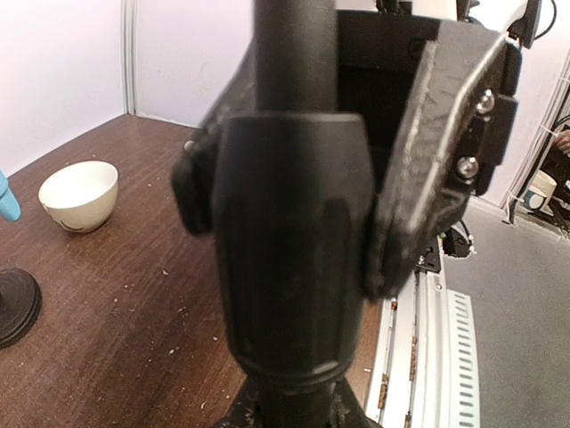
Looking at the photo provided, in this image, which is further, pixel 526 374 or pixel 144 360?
pixel 526 374

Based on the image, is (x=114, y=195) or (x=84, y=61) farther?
(x=84, y=61)

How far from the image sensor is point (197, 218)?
2.51 inches

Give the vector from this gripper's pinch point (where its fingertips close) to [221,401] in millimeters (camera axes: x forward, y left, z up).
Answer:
(129, 62, -101)

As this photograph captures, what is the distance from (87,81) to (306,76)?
79.5 cm

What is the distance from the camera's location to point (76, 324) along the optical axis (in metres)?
0.244

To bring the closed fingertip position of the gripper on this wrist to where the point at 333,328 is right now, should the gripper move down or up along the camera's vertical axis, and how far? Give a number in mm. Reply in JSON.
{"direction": "up", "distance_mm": 35}

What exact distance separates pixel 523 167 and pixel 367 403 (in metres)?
0.600

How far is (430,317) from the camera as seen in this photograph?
32.3 centimetres

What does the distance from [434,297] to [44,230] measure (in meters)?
0.548

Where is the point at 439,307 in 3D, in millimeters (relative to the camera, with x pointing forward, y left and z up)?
(339, -186, -107)

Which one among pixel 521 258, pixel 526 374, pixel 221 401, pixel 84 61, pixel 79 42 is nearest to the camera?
pixel 221 401

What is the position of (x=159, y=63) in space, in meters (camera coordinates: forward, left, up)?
(0.656, 0.346, 0.414)

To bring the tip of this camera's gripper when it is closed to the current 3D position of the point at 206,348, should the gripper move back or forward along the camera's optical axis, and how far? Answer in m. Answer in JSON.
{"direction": "forward", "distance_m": 0.168}

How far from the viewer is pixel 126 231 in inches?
14.28

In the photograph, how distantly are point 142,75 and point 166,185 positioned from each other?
1.523ft

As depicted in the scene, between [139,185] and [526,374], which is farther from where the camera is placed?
[139,185]

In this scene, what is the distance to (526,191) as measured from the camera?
529 millimetres

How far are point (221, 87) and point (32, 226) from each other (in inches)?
20.03

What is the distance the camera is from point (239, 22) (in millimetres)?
555

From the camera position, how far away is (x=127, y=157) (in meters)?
0.514

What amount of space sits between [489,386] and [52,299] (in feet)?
1.640

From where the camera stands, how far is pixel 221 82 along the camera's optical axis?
2.125 ft

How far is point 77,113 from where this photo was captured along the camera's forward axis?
1.858 feet

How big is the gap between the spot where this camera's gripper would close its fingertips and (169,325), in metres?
0.223

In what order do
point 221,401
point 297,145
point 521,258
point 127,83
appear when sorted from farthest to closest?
1. point 127,83
2. point 521,258
3. point 221,401
4. point 297,145

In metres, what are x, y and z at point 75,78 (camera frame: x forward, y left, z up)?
(0.520, 0.509, 0.339)
